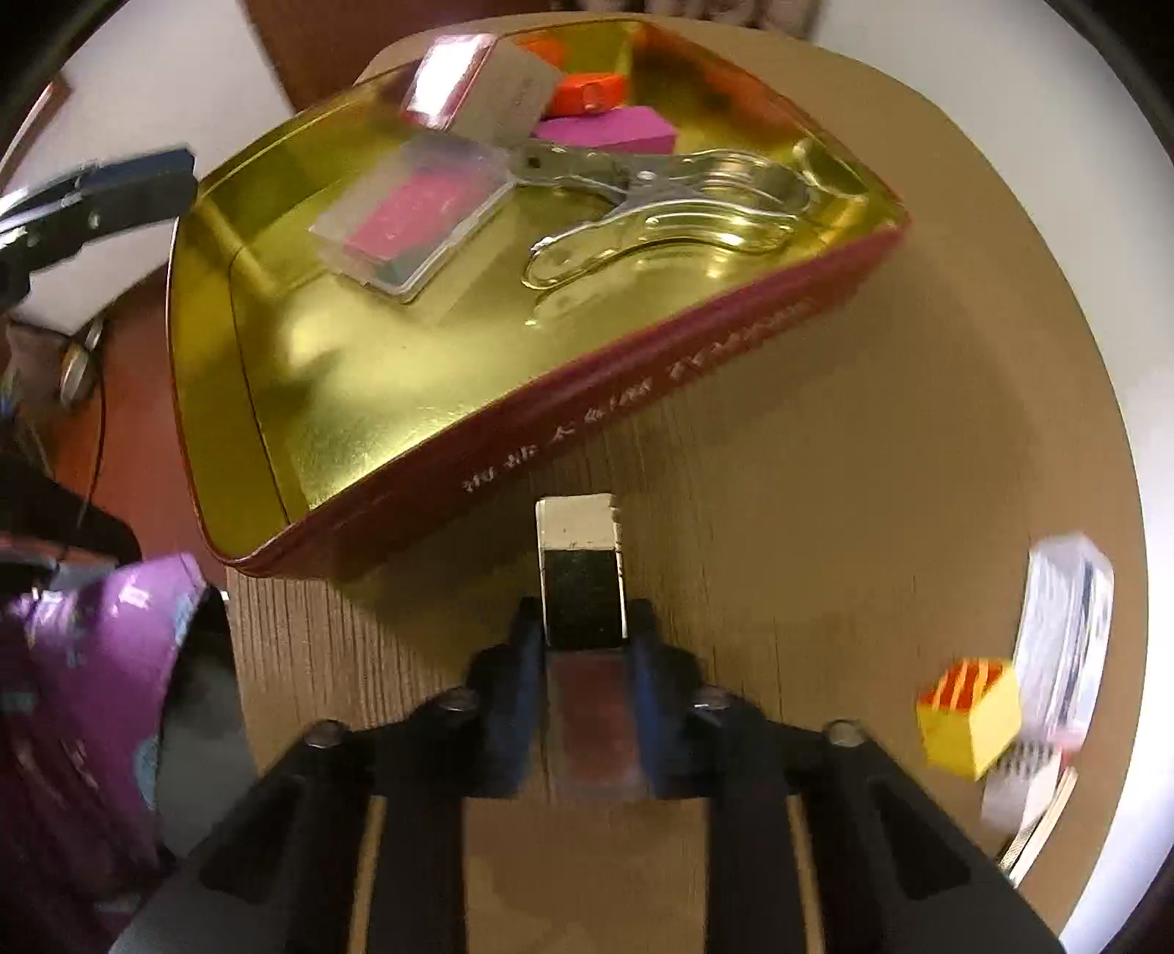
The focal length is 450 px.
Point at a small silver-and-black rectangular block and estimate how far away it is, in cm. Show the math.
Location: (582, 580)
Edge pixels: (575, 495), (586, 650)
Apparent size = √((586 - 575)² + (650 - 495)²) = 155 px
Actual size ≈ 4.1 cm
Depth = focal length · actual size / apparent size = 450 · 4.1 / 155 = 11.9 cm
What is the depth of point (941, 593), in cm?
15.7
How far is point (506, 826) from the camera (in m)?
0.129
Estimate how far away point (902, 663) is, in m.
0.148
